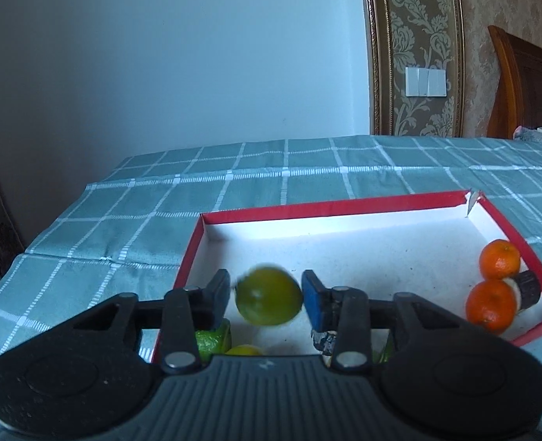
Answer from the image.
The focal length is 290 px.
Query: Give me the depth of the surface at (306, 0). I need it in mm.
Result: 626 mm
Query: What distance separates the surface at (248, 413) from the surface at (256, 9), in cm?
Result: 82 cm
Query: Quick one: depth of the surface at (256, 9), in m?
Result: 0.62 m
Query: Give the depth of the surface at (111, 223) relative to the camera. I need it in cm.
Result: 37 cm
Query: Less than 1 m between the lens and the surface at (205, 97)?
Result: yes
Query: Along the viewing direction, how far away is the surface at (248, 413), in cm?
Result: 5 cm
